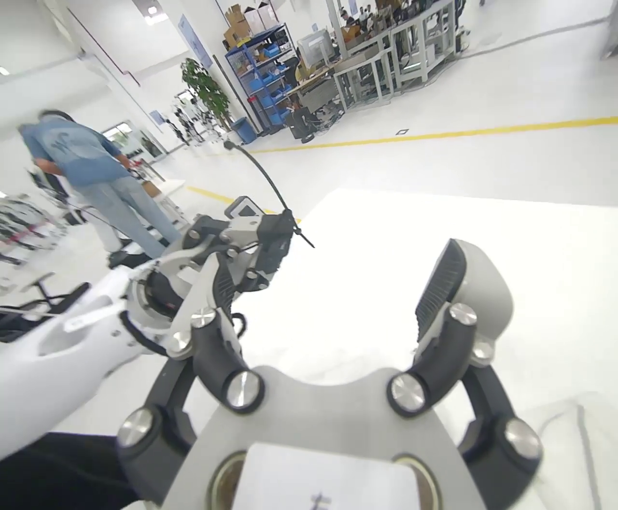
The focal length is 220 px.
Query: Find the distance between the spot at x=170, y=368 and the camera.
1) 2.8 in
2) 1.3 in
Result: 1
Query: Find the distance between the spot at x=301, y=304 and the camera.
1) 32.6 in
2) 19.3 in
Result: 2
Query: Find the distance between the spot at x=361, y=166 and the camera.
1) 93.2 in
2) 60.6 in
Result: 1
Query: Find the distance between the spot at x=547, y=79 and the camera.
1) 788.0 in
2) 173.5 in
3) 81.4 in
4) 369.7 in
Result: 3
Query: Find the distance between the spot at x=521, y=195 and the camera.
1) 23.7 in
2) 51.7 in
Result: 2
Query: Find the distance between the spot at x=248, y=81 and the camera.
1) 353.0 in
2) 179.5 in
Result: 2
